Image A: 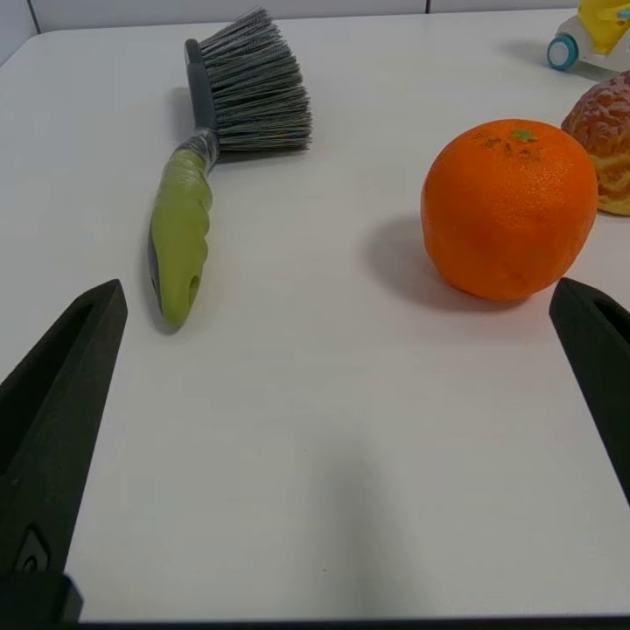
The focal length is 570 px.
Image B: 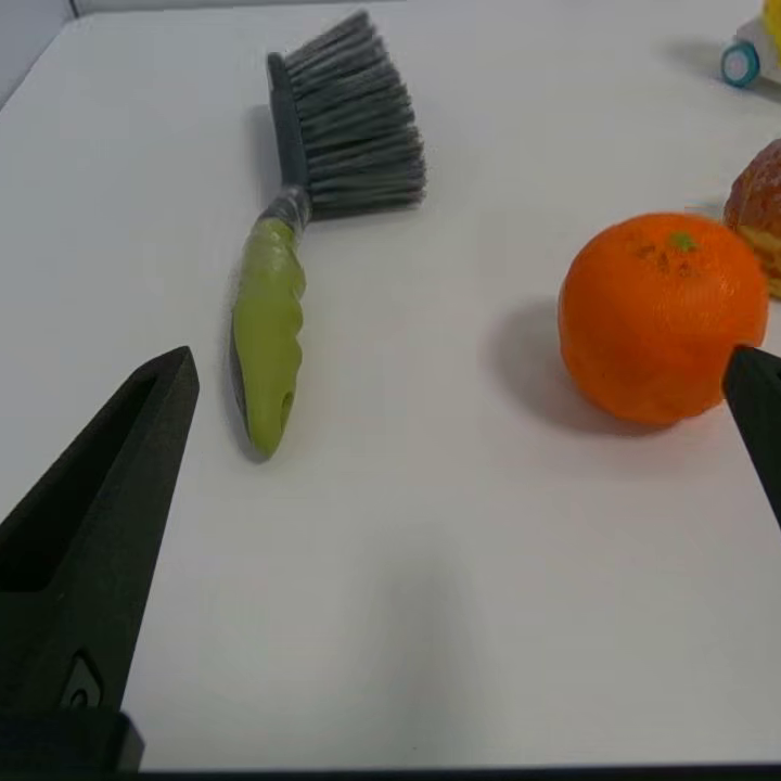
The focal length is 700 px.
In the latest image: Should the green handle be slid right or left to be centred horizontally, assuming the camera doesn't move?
right
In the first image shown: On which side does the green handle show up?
left
